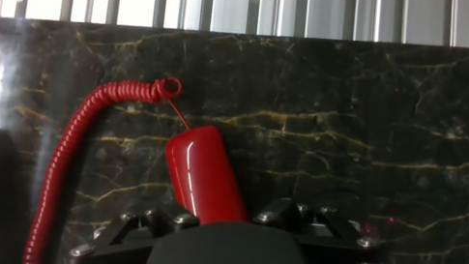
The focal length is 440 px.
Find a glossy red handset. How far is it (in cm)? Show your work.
Pixel: (206, 190)
Edges: (174, 190), (231, 171)
Apparent span = sqrt((231 - 174)^2 + (190 - 171)^2) = 60 px
Actual span: about 4.5 cm
Depth = focal length * actual span / apparent span = 440 * 4.5 / 60 = 33.0 cm
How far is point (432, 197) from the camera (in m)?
0.340
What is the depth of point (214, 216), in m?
0.310
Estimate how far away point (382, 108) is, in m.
0.349
